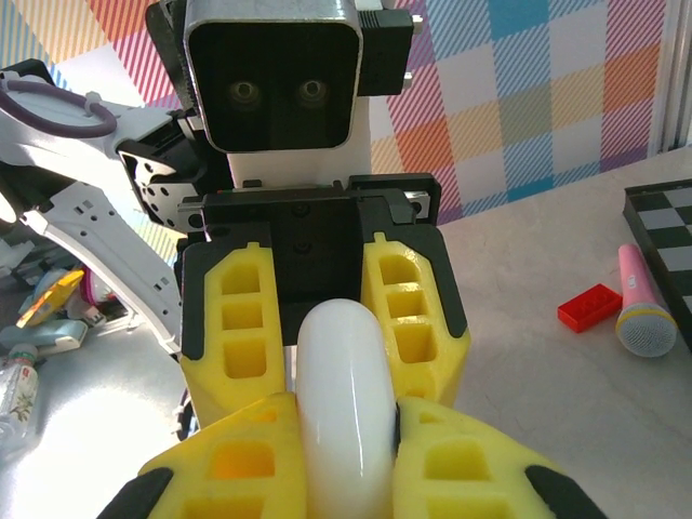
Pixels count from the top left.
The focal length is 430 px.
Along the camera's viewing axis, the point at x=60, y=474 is 22.3 inches out.
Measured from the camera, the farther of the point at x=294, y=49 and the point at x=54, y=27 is the point at x=54, y=27.
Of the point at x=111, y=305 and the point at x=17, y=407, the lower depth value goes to the point at x=17, y=407.
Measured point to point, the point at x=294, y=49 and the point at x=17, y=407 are 30.3 inches apart.
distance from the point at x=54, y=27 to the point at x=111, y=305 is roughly 19.1 inches
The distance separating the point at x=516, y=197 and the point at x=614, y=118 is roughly 8.0 inches.
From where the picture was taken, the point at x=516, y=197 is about 31.3 inches away.
